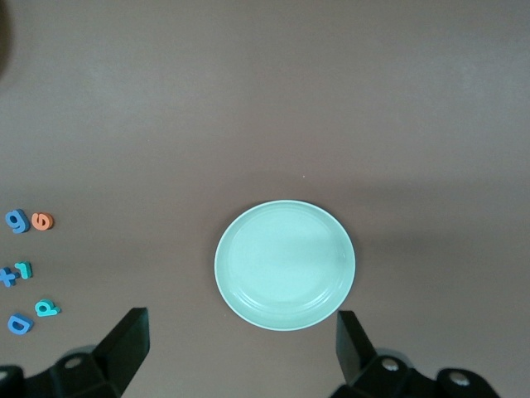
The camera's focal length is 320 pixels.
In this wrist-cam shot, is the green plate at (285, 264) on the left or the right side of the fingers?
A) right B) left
A
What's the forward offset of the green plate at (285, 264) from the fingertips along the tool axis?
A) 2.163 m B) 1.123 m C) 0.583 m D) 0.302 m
D
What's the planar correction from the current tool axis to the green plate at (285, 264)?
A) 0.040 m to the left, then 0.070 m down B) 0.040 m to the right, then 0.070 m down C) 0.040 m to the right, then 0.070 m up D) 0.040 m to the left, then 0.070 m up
B
